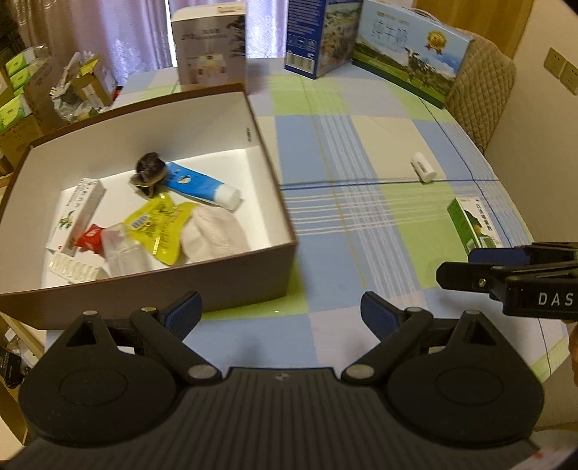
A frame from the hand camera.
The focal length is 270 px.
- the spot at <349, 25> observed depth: 49.8 cm.
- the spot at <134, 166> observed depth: 35.9 cm.
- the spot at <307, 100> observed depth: 48.3 cm.
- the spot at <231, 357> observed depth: 24.1 cm.
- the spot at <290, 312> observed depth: 27.1 cm.
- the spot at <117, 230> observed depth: 26.5 cm.
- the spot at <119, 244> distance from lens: 25.5 cm.
